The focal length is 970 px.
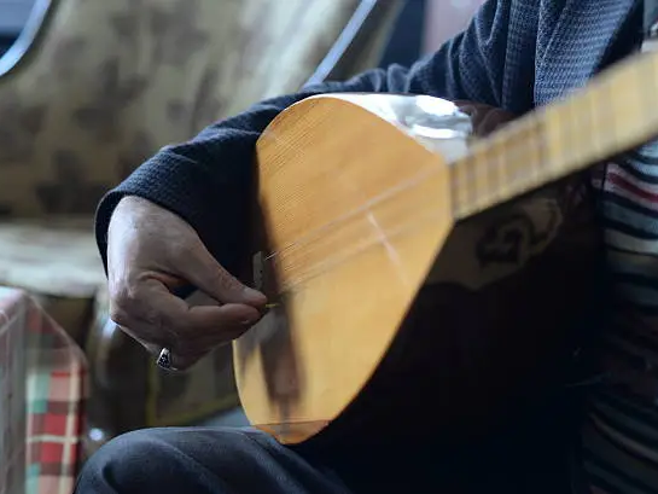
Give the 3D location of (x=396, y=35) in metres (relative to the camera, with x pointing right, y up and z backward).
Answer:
(0.15, 0.46, -2.10)

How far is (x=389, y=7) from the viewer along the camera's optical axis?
131cm

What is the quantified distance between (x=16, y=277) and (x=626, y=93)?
0.97m

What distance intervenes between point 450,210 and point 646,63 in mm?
151

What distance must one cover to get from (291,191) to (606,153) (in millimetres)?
395

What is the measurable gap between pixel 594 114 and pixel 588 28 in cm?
27

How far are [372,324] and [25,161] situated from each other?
114 centimetres

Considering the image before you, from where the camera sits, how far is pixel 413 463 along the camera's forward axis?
67 centimetres

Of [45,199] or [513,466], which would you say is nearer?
[513,466]

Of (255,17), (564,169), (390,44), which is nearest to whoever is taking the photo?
(564,169)

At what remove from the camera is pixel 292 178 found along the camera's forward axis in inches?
29.9

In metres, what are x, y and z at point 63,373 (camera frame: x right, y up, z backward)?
(-0.28, -0.13, -1.00)

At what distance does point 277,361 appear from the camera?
79 cm

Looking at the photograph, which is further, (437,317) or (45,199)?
(45,199)

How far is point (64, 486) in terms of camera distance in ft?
3.27

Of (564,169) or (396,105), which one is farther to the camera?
(396,105)

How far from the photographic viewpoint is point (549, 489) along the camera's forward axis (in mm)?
665

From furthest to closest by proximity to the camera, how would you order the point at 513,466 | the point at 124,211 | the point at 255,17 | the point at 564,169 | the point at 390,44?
the point at 390,44 > the point at 255,17 > the point at 124,211 > the point at 513,466 > the point at 564,169

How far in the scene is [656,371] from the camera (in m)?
0.57

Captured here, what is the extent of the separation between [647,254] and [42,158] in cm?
122

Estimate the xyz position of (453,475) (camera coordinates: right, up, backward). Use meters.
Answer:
(0.09, -0.16, -0.67)

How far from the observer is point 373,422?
0.63 meters

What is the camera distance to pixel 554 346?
604 mm
